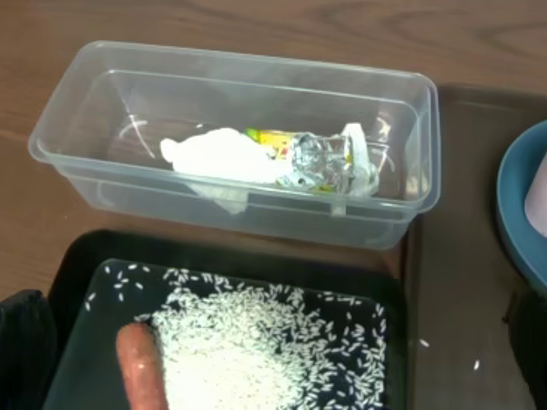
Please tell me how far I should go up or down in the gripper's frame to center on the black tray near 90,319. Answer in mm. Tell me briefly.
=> Move 228 millimeters down.
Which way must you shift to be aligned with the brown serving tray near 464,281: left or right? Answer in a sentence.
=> To center on the brown serving tray near 464,281, the arm must translate right.
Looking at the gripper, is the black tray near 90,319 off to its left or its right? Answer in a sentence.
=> With the gripper as reference, the black tray near 90,319 sits to the left.
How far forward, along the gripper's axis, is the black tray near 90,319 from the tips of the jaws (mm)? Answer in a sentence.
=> Measured along the approach axis, the fingertips are short of the black tray near 90,319 by 215 millimeters.
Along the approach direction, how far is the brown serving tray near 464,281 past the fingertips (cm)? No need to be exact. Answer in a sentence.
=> For the fingertips to be even with the brown serving tray near 464,281, the arm must advance 24 centimeters.
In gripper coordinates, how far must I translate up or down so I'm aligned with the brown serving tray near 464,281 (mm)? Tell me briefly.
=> The gripper should go 208 millimeters down.
